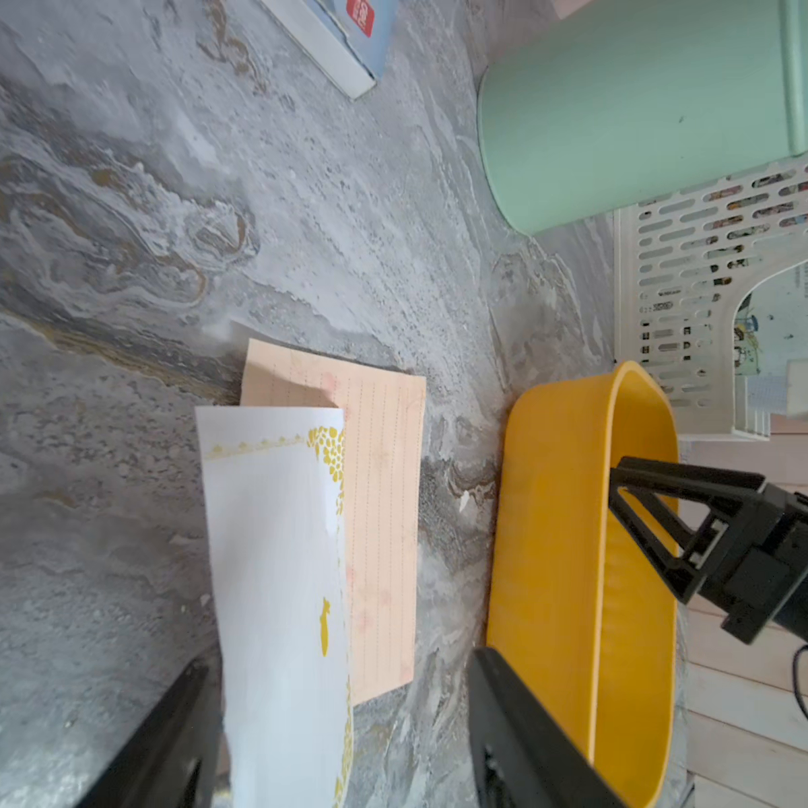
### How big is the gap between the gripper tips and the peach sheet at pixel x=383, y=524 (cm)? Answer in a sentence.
The distance from the fingertips to the peach sheet at pixel x=383, y=524 is 11.4 cm.

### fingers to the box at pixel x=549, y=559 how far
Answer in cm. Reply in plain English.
Distance from the fingertips to the box at pixel x=549, y=559: 18.3 cm.

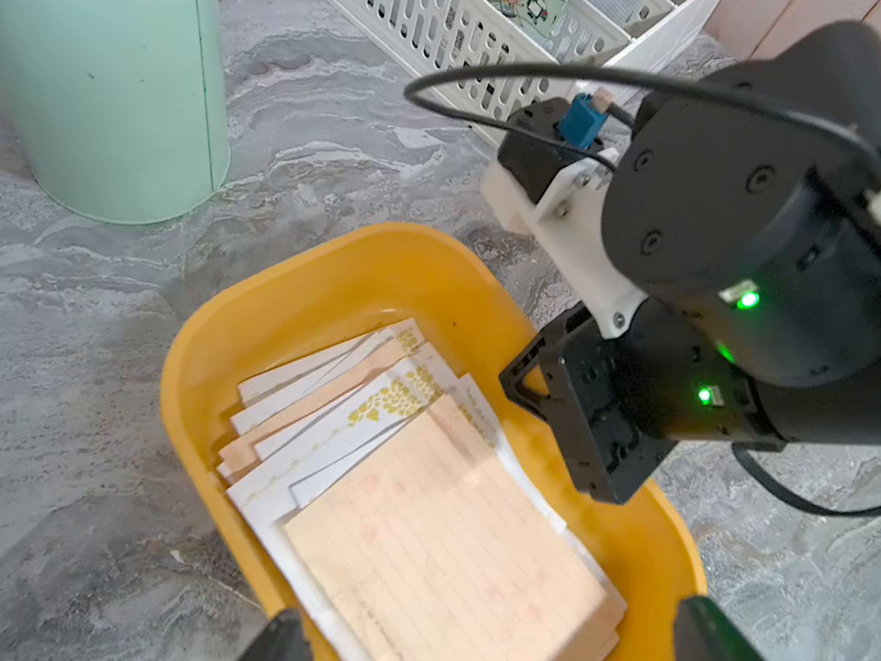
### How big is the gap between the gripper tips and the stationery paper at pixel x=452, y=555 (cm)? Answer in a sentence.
The distance from the fingertips to the stationery paper at pixel x=452, y=555 is 19.9 cm.

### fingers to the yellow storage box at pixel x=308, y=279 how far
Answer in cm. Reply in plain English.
Distance from the fingertips to the yellow storage box at pixel x=308, y=279: 21.3 cm.

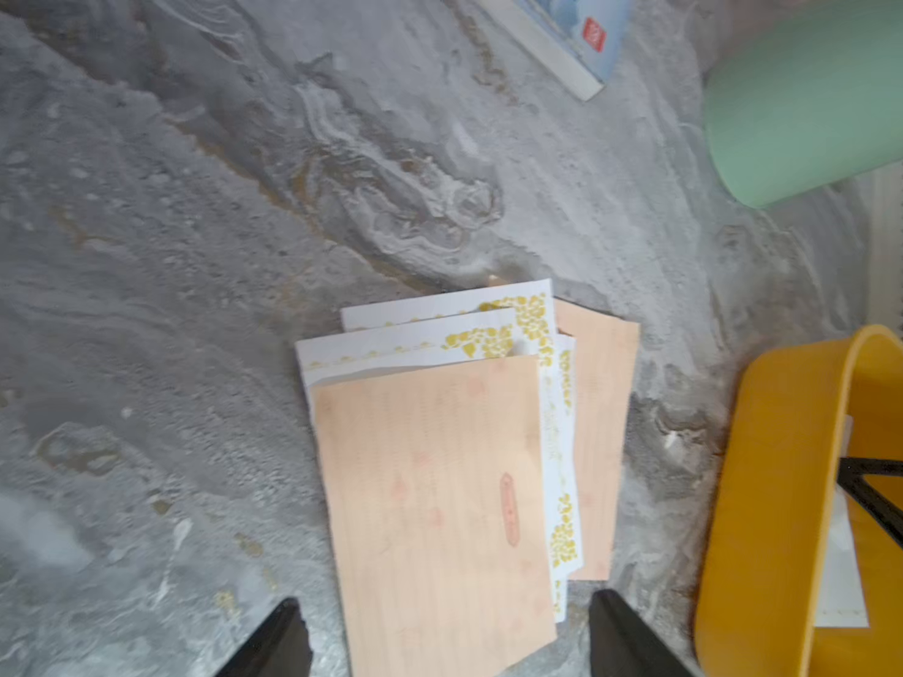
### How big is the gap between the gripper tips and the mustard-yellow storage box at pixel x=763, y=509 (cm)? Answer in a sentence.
The distance from the fingertips to the mustard-yellow storage box at pixel x=763, y=509 is 24.0 cm.

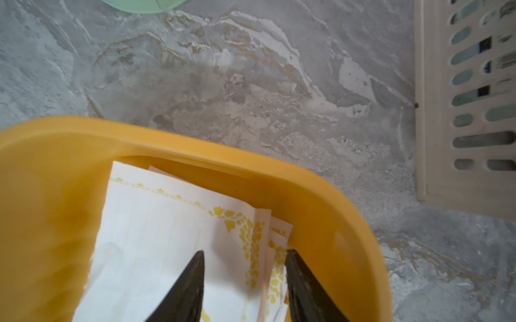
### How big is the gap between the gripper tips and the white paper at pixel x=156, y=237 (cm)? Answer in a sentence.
The distance from the fingertips to the white paper at pixel x=156, y=237 is 5.8 cm.

